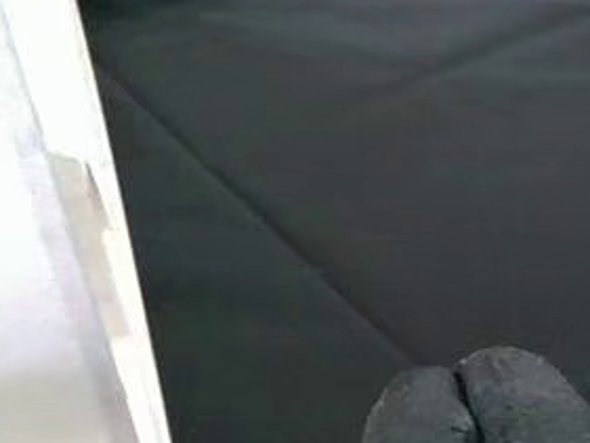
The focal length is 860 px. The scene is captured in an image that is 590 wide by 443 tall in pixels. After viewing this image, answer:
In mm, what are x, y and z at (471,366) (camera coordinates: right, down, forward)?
(21, 17, 98)

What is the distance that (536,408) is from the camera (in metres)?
0.073

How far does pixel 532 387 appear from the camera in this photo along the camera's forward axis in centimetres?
7.8

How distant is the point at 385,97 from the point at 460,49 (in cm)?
8.1

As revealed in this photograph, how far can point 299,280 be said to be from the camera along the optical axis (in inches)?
13.94

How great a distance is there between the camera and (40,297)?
0.093m

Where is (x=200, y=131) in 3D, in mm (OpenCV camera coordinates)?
(-49, -48, 480)

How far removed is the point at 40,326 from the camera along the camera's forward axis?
9.5cm

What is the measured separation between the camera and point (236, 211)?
407 millimetres

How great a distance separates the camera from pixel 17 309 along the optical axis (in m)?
0.094

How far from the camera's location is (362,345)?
31.4cm

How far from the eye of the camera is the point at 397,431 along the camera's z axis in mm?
74

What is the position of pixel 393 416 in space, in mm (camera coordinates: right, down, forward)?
(9, 18, 78)
